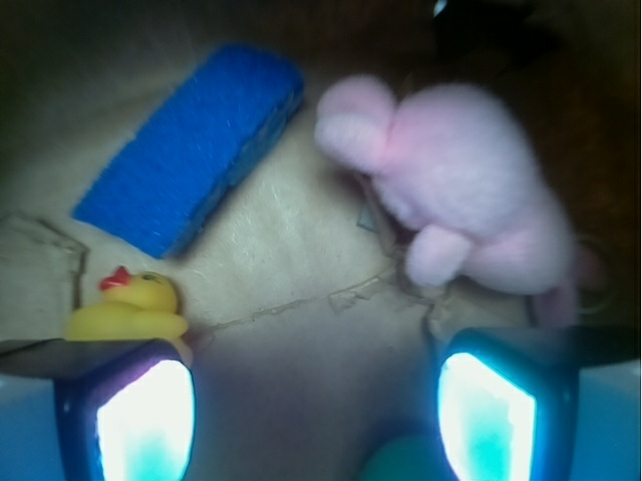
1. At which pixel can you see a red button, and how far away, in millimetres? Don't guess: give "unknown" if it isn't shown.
unknown
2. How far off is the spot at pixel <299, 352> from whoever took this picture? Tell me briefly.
Somewhere near 107 mm.
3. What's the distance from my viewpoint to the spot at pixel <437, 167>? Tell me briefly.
I'd say 73 mm.
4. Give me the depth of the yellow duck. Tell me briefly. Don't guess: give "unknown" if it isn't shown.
Approximately 83 mm.
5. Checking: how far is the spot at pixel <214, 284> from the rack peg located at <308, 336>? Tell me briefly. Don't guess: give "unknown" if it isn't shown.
unknown
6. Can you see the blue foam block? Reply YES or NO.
YES.
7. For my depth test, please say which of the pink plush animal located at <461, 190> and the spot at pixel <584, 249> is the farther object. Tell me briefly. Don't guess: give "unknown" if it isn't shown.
The spot at pixel <584, 249> lies farther out.
